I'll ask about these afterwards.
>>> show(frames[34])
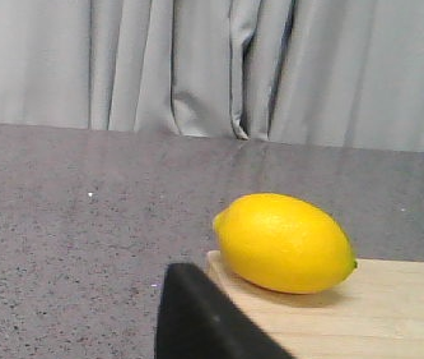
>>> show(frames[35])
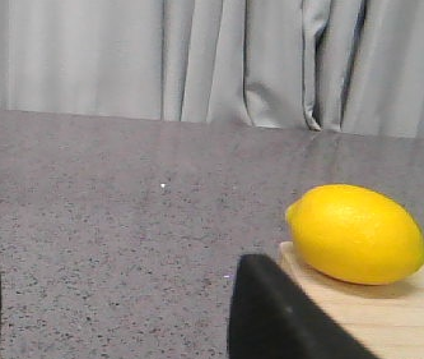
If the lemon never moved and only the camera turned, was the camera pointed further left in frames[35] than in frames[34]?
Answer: Yes.
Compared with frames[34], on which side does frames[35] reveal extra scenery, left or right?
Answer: Left.
